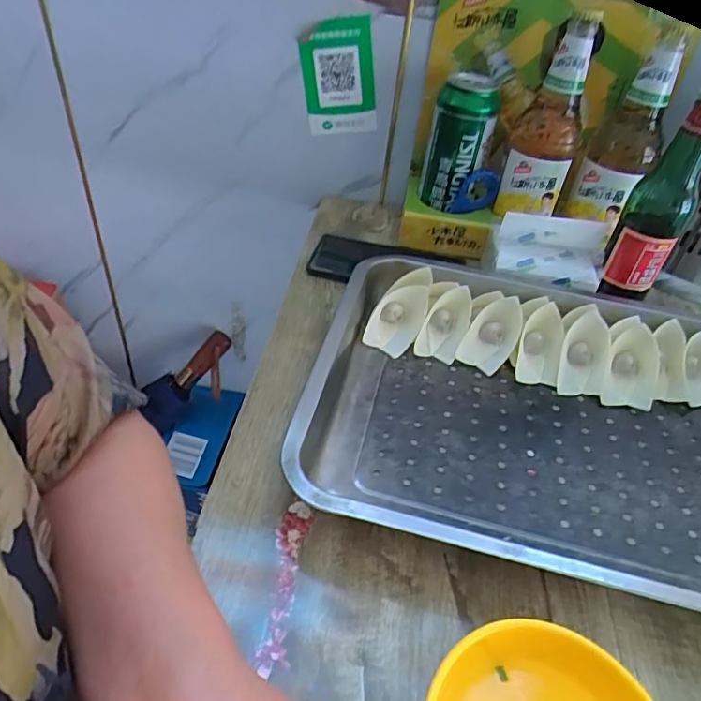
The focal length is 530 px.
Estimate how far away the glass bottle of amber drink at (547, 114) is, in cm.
55.8
